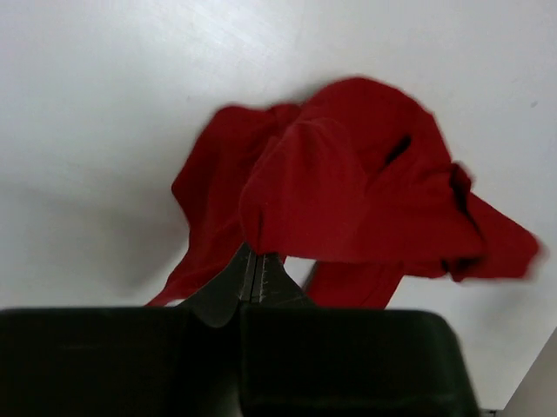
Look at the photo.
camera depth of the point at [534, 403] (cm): 68.6
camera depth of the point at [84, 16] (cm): 24.4
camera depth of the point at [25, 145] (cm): 25.7
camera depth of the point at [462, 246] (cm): 39.5
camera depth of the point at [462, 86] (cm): 38.7
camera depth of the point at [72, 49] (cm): 24.8
